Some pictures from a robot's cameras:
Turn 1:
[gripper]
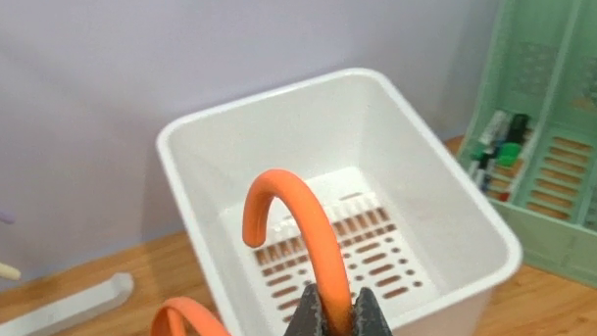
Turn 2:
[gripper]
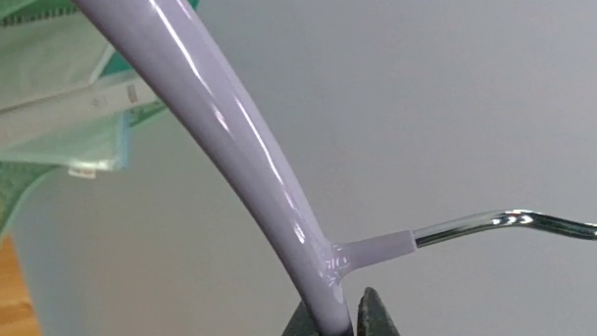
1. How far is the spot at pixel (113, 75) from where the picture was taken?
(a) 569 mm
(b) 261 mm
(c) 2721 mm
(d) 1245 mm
a
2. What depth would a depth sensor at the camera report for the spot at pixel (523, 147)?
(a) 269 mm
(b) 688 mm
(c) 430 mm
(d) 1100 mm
b
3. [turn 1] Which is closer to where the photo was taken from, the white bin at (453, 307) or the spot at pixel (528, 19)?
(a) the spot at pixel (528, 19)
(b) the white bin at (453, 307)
b
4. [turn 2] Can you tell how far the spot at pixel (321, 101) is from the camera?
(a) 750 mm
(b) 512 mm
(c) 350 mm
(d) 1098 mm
a
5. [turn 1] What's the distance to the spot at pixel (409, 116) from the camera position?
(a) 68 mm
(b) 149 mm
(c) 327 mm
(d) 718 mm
d
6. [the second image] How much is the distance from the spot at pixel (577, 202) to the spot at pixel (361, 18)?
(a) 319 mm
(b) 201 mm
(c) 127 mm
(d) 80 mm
a
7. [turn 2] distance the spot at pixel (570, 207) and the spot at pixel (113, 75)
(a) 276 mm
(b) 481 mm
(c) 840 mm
b
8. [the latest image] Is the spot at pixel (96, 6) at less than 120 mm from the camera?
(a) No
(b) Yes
b
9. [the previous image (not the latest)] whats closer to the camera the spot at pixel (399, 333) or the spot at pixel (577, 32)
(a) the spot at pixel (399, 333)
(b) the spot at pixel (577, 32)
a
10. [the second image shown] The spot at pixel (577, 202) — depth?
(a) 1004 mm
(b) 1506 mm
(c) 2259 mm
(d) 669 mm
d
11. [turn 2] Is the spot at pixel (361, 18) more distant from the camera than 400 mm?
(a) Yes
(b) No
a
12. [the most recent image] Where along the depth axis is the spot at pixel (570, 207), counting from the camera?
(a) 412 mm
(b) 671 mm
b
